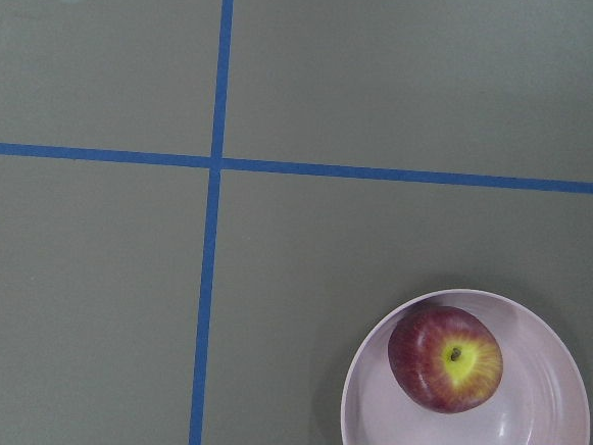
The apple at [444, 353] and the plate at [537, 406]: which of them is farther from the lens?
the plate
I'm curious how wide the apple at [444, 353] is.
7.9cm
